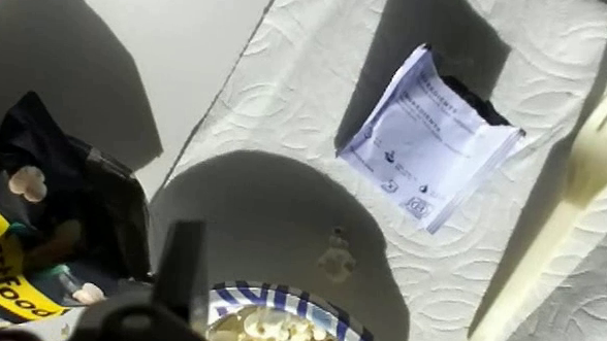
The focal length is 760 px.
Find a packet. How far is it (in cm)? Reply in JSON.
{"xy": [432, 139], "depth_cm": 34.0}
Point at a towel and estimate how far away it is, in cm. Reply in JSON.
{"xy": [319, 26], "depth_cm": 36.5}
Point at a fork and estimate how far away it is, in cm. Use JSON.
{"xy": [586, 185], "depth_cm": 34.0}
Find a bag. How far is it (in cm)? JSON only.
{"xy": [18, 241], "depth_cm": 40.0}
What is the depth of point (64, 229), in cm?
38.8
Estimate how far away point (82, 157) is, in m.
0.381
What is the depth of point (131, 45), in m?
0.406
